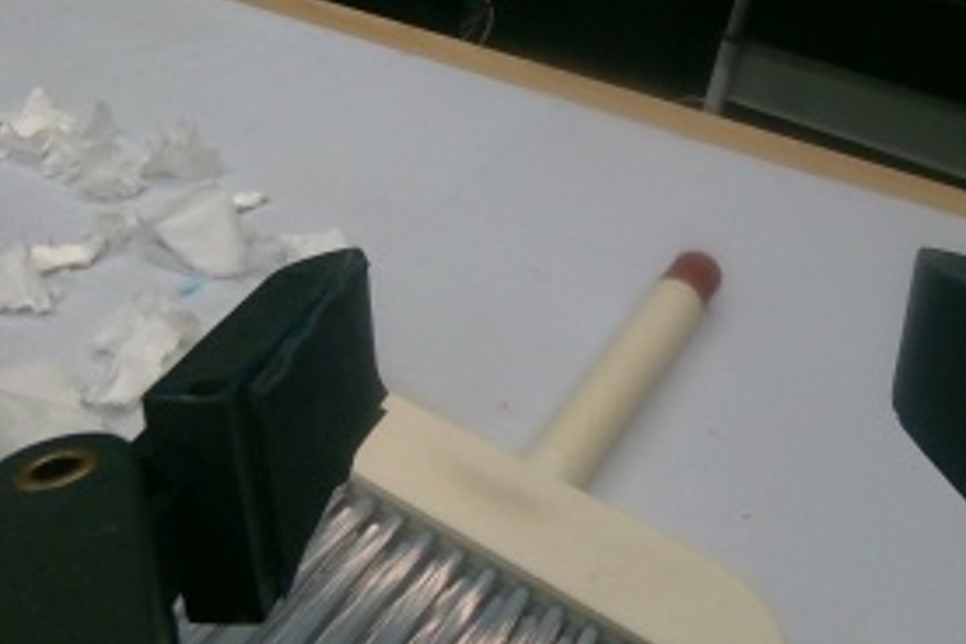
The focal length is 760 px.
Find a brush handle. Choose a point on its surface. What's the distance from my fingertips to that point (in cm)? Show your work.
Where the fingertips would meet: pixel (636, 317), depth ≈ 11.2 cm
Brush handle: pixel (589, 421), depth ≈ 25.7 cm
Ahead = object depth - fingertip depth = 25.7 - 11.2 = 14.5 cm
Right of the fingertips ≈ -0.4 cm
Down from the fingertips ≈ 4.4 cm
Straight-line distance = sqrt(ahead^2 + right^2 + down^2) = sqrt(14.5^2 + (-0.4)^2 + 4.4^2) = 15.2 cm
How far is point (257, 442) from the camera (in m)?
0.067
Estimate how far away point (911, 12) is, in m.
1.517
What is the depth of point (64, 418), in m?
0.230
